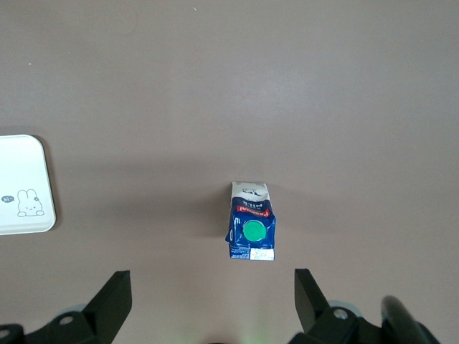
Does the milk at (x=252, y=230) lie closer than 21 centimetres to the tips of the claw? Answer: No.
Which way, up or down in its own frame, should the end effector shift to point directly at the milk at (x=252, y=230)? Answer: Down.
